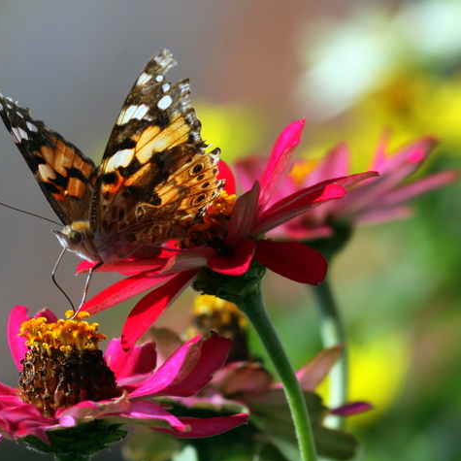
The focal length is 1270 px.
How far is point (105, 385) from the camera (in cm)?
21.4
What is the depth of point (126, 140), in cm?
23.7
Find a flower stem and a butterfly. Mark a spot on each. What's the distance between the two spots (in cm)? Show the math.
Flower stem: pixel (290, 390), depth ≈ 20.1 cm
Butterfly: pixel (127, 170), depth ≈ 23.9 cm
Difference in the image plane ≈ 4.5 cm
Depth difference = 23.9 − 20.1 = 3.8 cm
Distance = √(difference in the image plane² + depth difference²) = √(4.5² + 3.8²) = 5.9 cm
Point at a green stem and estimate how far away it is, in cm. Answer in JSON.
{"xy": [332, 340], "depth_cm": 26.0}
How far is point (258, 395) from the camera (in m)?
0.230
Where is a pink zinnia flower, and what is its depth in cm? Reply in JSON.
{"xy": [54, 393], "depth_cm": 21.5}
